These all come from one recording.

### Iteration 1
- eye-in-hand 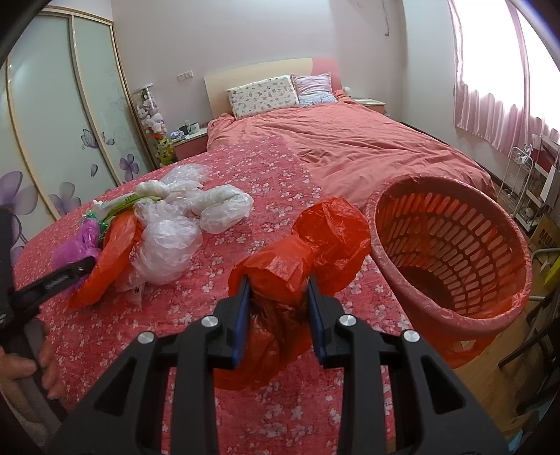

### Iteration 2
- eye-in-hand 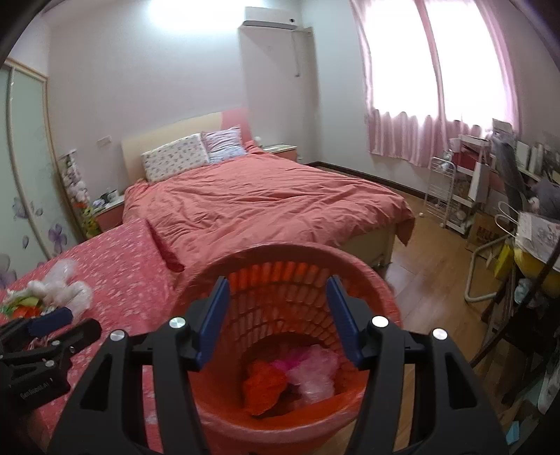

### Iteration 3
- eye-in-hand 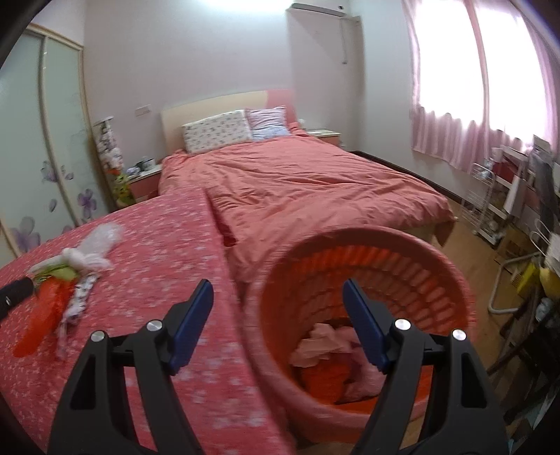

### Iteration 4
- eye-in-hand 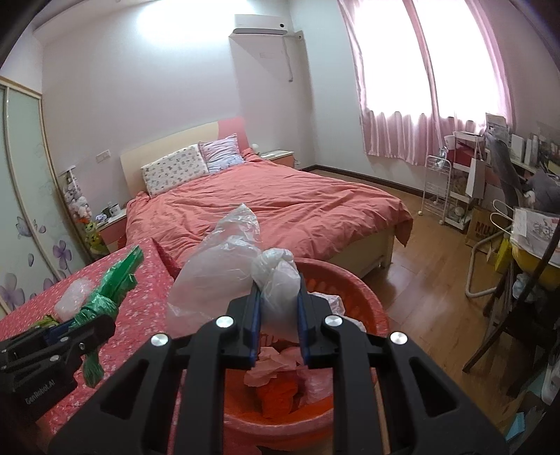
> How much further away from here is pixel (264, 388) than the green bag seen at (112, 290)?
22.1 cm
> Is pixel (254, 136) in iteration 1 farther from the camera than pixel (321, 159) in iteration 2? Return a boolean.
false
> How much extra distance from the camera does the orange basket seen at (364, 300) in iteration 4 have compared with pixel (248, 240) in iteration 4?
12.3 cm
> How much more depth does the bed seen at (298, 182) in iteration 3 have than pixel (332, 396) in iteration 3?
84.6 cm
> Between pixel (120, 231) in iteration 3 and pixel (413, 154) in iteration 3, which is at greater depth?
pixel (413, 154) in iteration 3
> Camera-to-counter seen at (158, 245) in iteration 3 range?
30.9 cm
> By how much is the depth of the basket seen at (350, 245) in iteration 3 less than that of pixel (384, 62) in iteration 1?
164.8 cm
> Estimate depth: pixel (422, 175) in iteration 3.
210.0 cm
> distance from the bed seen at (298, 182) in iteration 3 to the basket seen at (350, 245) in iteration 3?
84.4 cm
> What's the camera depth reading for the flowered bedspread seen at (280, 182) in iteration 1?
32.5 cm
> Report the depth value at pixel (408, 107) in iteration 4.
163.7 cm
